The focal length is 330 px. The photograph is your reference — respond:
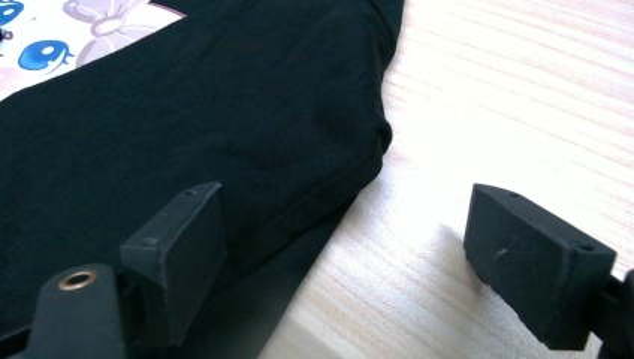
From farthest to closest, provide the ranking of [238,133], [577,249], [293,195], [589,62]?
[589,62] → [238,133] → [293,195] → [577,249]

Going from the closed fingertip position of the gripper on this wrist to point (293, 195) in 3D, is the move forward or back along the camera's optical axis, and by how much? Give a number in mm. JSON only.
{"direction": "back", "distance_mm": 19}

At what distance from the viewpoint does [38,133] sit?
4.90 inches

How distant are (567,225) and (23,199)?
15.8 centimetres

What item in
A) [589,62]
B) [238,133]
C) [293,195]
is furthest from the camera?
[589,62]

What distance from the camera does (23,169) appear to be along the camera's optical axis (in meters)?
0.117

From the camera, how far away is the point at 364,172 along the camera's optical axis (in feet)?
0.314

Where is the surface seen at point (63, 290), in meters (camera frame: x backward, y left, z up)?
(-0.053, 0.042, -0.018)

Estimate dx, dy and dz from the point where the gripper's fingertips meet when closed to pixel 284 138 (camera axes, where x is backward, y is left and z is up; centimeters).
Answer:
(-0.8, 2.0, 2.2)

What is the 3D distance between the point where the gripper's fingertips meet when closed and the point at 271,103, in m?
0.049

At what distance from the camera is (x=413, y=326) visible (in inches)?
3.64

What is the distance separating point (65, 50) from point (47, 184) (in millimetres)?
78

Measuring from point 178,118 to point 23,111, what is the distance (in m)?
0.063

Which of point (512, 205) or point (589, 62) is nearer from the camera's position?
point (512, 205)

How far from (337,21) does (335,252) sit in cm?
10.2

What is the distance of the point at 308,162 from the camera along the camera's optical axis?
109 mm

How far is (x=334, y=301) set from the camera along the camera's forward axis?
0.317 feet

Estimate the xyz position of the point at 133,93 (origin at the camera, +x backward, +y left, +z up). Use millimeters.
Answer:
(-134, 76, 36)

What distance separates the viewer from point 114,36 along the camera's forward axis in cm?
15.7

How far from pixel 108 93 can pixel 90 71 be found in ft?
0.059

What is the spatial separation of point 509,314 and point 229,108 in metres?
0.117

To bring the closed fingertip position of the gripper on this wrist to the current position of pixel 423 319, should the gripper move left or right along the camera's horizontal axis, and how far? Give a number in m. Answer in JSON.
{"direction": "right", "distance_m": 0.022}

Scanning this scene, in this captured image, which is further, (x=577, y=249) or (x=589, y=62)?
(x=589, y=62)

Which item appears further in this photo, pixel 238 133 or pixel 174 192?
pixel 238 133

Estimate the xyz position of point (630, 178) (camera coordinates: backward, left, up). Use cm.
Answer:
(-11.5, -11.1, 0.0)

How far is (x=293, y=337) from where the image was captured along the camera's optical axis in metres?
0.091

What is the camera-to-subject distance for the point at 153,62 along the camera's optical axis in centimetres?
14.4
